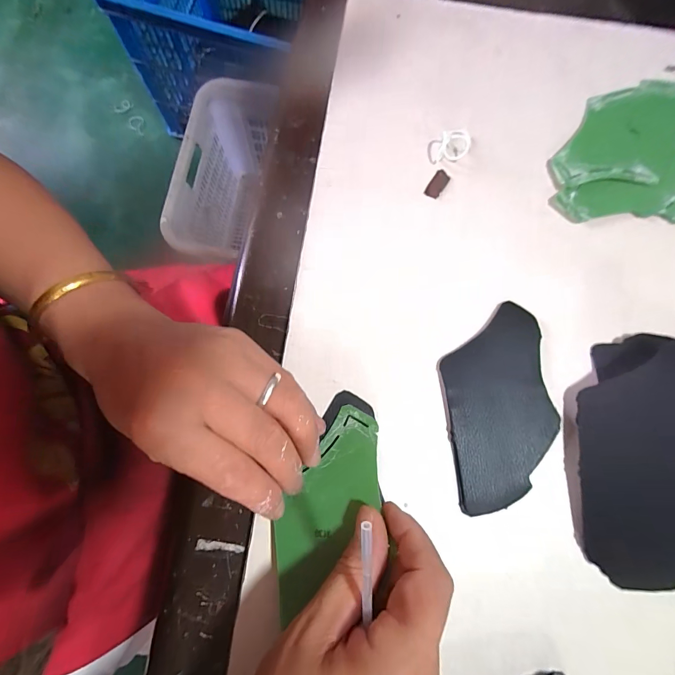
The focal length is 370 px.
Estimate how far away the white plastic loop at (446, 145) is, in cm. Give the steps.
Opposite edges: (427, 146), (471, 146)
Physical size: about 3.2 cm
Size in pixels = 471 - 427 = 44 px
Distance from the camera = focal length * physical size / size in pixels = 370 * 3.2 / 44 = 26.9 cm
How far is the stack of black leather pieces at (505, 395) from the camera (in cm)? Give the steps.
Opposite edges: (494, 310), (524, 496)
Physical size: about 11.9 cm
Size in pixels = sqrt((524 - 494)^2 + (496 - 310)^2) = 188 px
Distance from the camera = focal length * physical size / size in pixels = 370 * 11.9 / 188 = 23.4 cm
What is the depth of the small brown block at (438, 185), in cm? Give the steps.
Opposite edges: (445, 171), (428, 197)
Physical size: about 2.3 cm
Size in pixels = sqrt((445 - 428)^2 + (197 - 171)^2) = 31 px
Distance from the camera = focal length * physical size / size in pixels = 370 * 2.3 / 31 = 27.5 cm
